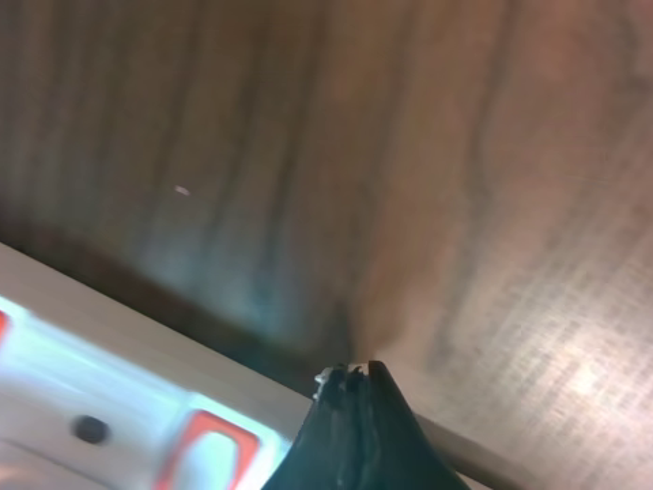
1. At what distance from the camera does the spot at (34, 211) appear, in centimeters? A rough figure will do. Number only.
10
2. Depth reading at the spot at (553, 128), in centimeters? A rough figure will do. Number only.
9
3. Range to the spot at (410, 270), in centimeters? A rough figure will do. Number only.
10
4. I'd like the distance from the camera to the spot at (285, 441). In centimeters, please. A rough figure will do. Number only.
9
